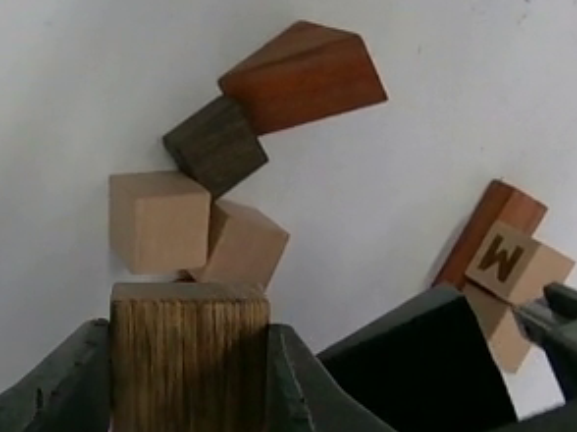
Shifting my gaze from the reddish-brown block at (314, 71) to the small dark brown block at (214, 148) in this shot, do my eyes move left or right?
left
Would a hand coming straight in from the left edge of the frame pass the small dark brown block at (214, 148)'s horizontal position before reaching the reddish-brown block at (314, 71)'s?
yes
